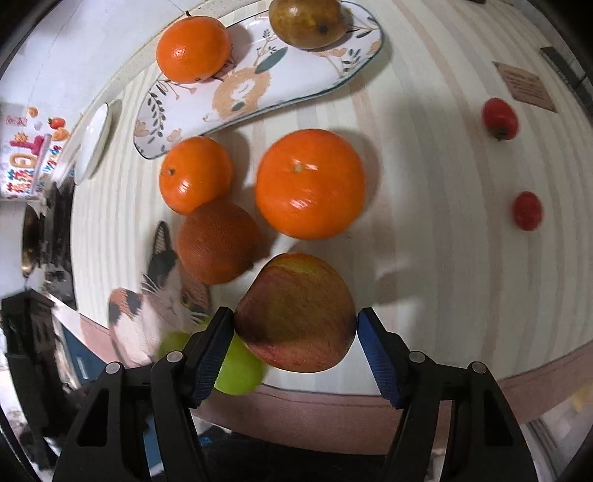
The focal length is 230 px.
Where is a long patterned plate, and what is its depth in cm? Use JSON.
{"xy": [259, 85], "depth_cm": 16.0}
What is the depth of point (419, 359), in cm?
6.7
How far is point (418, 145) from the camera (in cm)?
12.7
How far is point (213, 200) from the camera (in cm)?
14.6
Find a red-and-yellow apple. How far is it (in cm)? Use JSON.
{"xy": [296, 312], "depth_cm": 9.2}
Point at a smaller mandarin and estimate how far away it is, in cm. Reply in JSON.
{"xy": [196, 174], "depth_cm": 13.8}
